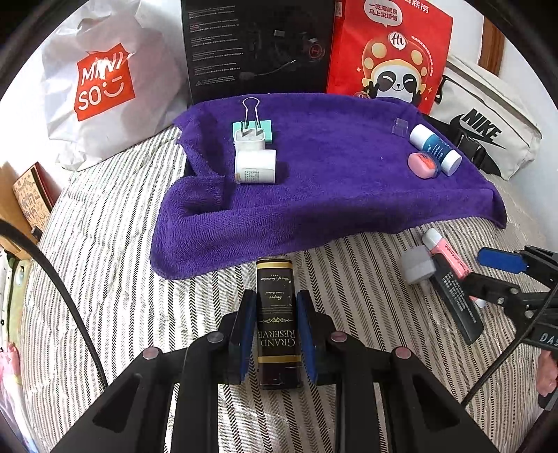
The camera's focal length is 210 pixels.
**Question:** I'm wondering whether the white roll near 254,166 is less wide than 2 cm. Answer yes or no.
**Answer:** No

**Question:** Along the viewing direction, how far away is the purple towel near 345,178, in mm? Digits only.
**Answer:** 182

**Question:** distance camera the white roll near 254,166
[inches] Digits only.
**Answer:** 6.0

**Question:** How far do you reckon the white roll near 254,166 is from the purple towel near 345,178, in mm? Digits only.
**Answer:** 85

